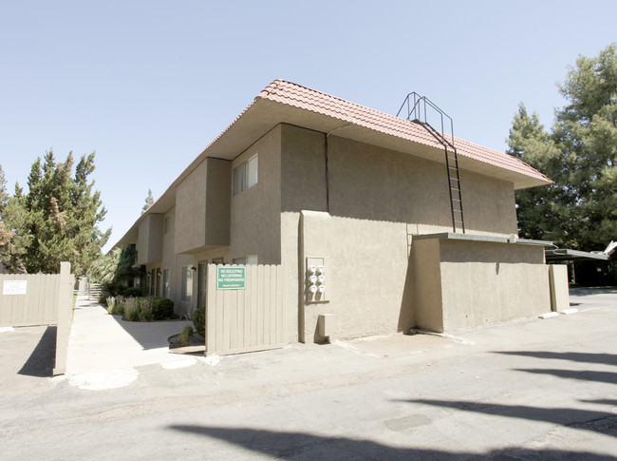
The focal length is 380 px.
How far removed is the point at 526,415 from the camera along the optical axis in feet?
15.1

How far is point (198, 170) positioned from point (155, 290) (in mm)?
13608

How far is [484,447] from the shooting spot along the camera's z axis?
3.83 metres

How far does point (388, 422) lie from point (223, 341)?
456 cm

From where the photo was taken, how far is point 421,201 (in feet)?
40.5

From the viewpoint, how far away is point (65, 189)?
25.3 metres

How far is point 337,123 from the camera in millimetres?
9711

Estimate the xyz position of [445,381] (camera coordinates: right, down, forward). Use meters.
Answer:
(2.27, 2.49, 6.22)

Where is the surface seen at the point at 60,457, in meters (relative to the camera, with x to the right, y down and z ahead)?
(-2.53, 2.31, 3.84)

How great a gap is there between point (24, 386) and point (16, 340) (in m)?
6.68

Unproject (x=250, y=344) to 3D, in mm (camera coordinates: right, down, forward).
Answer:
(-1310, 2557, 8453)

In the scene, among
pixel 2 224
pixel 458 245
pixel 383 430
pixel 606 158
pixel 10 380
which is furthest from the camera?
pixel 606 158

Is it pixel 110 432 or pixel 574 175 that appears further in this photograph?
pixel 574 175

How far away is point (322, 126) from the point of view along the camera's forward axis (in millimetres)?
10039

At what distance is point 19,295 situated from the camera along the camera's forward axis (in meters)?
15.5

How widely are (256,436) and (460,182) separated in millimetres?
12106

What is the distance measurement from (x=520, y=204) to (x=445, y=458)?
3118 cm

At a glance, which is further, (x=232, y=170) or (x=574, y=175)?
(x=574, y=175)

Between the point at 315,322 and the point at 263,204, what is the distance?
3.46 meters

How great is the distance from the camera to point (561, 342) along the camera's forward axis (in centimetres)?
918

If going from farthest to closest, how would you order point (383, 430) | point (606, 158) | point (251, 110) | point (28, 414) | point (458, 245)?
point (606, 158) → point (458, 245) → point (251, 110) → point (28, 414) → point (383, 430)

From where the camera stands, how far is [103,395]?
19.2 feet

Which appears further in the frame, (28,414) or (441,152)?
(441,152)
